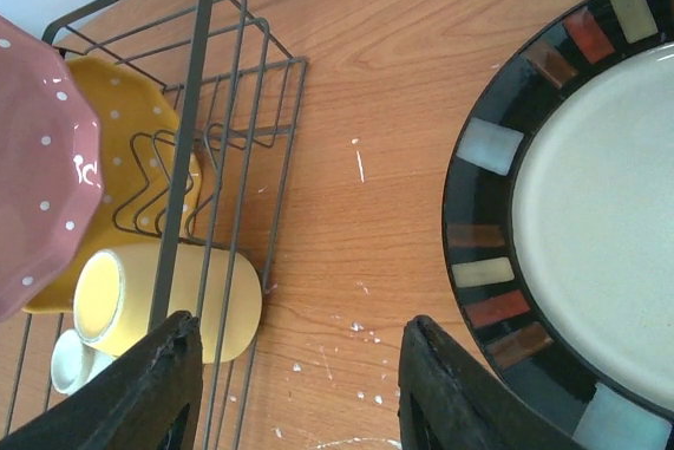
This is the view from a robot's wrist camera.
**Moving sideways, through which edge could the yellow scalloped plate at pixel (129,105) leave the frame after the shorter trip: right or left?
A. left B. right**
A

**Should a planner that only sees the left half of the picture be able to grasp the mug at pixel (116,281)?
A. yes B. no**
A

